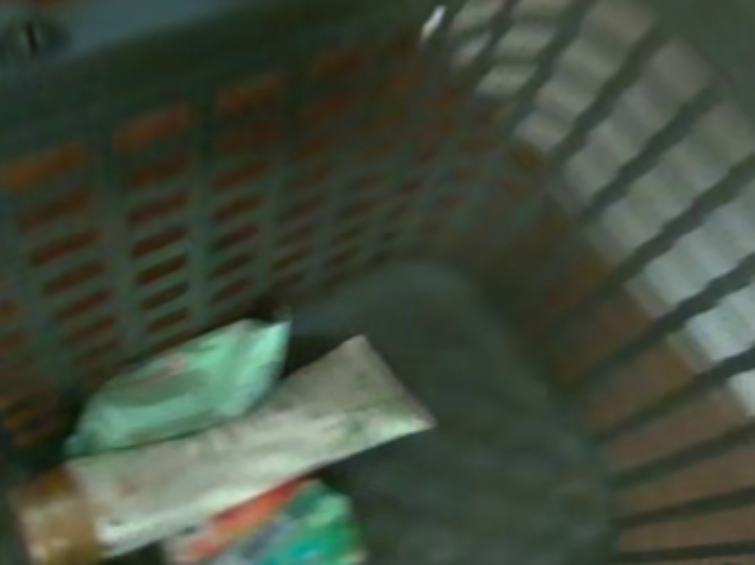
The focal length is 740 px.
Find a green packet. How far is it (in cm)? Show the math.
Pixel: (204, 383)
Endpoints: (73, 434), (285, 350)
Apparent size = sqrt((285 - 73)^2 + (434 - 350)^2) = 228 px
Actual size: about 10.7 cm
Distance = focal length * actual size / apparent size = 740 * 10.7 / 228 = 34.7 cm
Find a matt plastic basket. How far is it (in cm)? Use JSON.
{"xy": [516, 150], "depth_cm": 39.2}
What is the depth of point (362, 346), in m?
0.46
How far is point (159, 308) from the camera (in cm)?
33.6
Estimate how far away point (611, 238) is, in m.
0.38
